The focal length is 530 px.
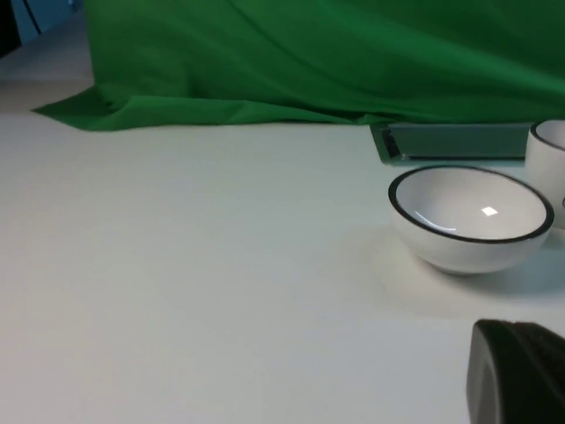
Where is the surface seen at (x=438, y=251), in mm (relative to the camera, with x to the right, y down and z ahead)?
(103, 26, 346)

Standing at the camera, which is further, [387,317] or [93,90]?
[93,90]

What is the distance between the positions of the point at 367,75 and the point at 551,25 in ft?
0.712

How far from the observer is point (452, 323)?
345mm

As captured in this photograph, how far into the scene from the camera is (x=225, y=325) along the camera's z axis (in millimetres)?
348

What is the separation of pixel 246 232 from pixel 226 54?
0.280m

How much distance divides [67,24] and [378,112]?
80.2cm

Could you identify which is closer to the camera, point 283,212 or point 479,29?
point 283,212

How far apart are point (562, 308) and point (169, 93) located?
492 mm

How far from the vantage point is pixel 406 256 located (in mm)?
410

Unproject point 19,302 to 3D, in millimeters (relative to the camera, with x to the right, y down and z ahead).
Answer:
(-178, 62, 373)

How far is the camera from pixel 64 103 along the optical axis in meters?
0.698

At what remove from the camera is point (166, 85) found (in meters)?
0.652

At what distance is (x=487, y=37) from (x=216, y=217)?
1.280 ft

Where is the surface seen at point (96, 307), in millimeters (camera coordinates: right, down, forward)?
(-125, 64, 366)

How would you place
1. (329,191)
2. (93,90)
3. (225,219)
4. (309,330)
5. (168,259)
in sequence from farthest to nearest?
(93,90) > (329,191) > (225,219) > (168,259) > (309,330)

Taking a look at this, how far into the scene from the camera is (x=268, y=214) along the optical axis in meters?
0.469

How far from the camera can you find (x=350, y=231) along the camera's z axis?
44.3cm

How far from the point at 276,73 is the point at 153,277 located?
0.336 m

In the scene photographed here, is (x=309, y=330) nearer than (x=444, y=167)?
Yes

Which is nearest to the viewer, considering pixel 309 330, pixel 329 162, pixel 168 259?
pixel 309 330

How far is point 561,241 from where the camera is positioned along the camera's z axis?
42.6 centimetres

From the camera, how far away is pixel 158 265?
40.6 cm
